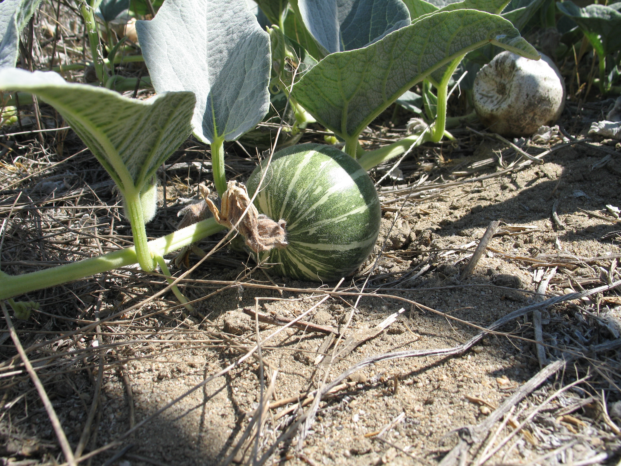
(1) What distance separates the green striped gourd @ (318, 212) from the dried flower remnant @ (248, 219) in metres? Round it. Number only.
Solution: 0.04
(2) How wide does the hand have to open to take the green striped gourd in metres? Round it. Number only.
Solution: 0.08
(3) Please tell me the depth of the leaf stalk @ (218, 166) as seen from the camera. Report lengths in metres. Round it. Number only.
Solution: 0.36
(4) How far away does the green striped gourd sit from the point where this was shot in metres? Round it. Number only.
Solution: 0.32
